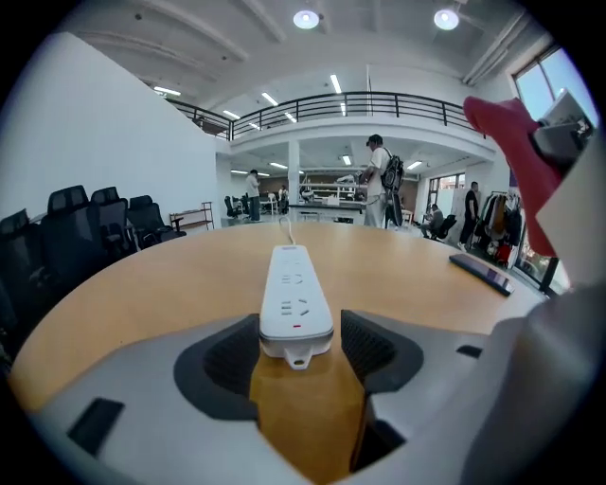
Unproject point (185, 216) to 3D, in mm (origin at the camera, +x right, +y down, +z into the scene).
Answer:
(-1947, -456, 1982)

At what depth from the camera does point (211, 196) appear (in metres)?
2.527

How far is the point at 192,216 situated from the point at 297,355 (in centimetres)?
285.1

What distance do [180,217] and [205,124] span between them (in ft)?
10.814

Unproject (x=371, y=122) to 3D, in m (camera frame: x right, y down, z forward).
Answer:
(1.542, -2.694, 2.438)

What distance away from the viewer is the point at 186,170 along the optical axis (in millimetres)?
1899

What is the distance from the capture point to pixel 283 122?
354.1cm

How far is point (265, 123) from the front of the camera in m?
3.629

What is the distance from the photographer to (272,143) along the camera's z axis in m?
3.513

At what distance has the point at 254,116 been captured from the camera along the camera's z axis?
3492mm

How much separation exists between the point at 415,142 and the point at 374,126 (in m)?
1.056

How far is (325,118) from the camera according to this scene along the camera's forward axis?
2.774m

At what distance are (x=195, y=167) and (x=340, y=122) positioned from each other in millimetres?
3209

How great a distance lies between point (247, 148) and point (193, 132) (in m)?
2.213

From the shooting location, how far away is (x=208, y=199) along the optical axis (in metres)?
2.472

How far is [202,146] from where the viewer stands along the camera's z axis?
2.081 metres

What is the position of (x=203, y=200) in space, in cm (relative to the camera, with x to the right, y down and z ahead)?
(-188.2, -82.8, 235.5)
